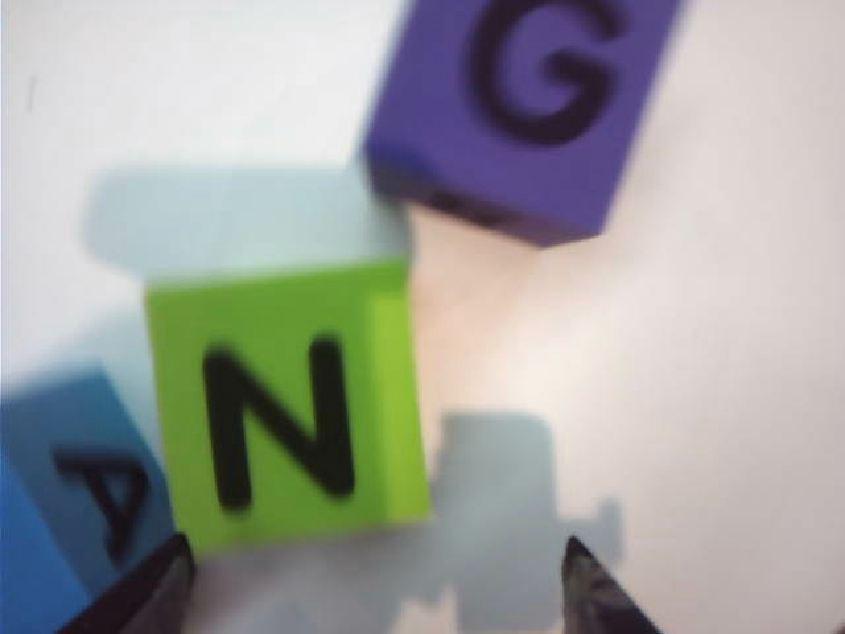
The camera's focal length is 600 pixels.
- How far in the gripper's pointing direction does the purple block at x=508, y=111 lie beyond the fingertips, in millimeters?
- Roughly 52 millimeters ahead of the tips.
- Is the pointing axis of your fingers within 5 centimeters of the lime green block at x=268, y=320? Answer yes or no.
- yes
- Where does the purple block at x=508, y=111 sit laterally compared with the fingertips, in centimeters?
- Roughly 2.3 centimeters to the right.
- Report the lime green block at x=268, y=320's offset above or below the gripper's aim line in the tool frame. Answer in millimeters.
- You'd move 24 millimeters up.
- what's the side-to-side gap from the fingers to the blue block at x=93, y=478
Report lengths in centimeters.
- It's 6.6 centimeters to the left.
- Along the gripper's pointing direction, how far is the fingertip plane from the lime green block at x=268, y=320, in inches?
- Estimated 1.3 inches.
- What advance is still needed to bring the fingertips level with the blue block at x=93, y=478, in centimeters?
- About 3.4 centimeters.
